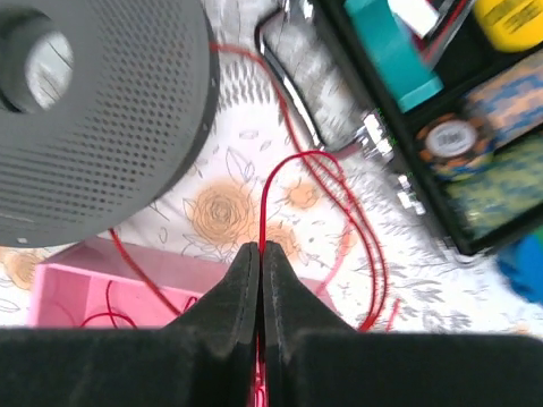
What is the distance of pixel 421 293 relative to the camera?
0.32m

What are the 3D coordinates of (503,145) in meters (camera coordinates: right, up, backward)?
(0.145, 0.036, -0.277)

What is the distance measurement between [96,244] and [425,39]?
0.25 m

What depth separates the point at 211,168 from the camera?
0.30 m

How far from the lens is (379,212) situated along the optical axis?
309 millimetres

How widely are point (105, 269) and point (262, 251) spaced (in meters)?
0.14

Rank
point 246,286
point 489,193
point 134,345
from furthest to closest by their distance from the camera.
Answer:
point 489,193
point 246,286
point 134,345

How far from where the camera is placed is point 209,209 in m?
0.31

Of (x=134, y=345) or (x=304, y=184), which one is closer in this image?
(x=134, y=345)

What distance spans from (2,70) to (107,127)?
8.8 cm

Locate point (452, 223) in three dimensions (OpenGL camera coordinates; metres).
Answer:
(0.111, -0.012, -0.272)

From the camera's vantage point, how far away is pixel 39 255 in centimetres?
30.7

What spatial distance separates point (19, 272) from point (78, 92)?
0.15 metres

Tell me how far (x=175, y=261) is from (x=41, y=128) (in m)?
0.11

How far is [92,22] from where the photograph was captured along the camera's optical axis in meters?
0.22

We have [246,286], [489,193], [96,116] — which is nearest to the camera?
[246,286]

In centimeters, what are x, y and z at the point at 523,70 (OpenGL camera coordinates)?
(14.8, 7.8, -25.9)

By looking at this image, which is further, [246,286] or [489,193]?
[489,193]

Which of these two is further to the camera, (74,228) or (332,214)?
(332,214)

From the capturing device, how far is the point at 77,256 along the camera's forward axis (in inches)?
10.11

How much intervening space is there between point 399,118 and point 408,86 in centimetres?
2.2

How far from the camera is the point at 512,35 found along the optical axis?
10.67 inches

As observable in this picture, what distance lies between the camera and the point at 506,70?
26.7 cm
